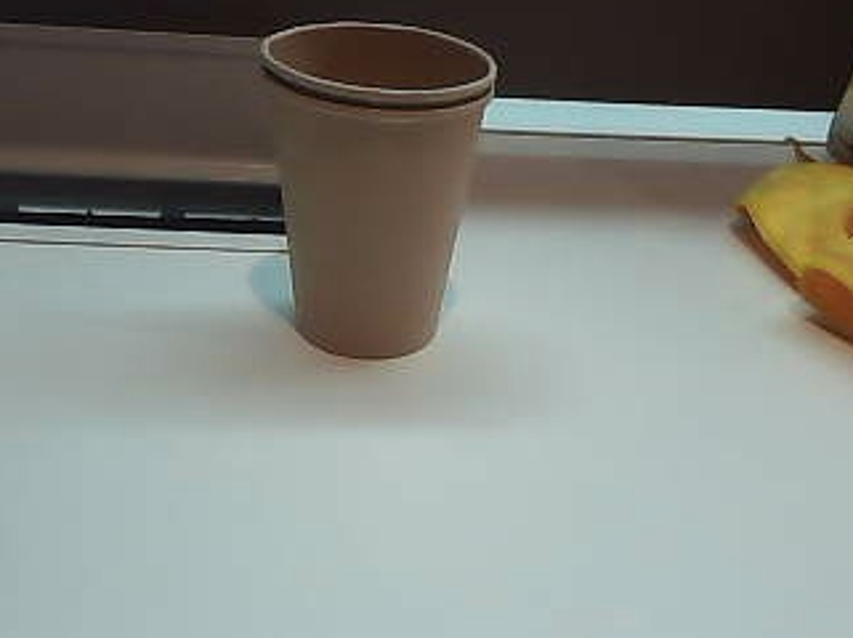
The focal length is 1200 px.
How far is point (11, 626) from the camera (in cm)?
30.5
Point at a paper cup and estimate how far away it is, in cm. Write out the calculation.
Position in the image: (373, 192)
Edges: (378, 25), (378, 360)
Apparent span = 360 − 25 = 335 px
True span ≈ 11.5 cm
Depth = focal length × true span / apparent span = 1200 × 11.5 / 335 = 41.2 cm
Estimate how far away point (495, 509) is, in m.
0.36
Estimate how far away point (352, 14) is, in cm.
58.5
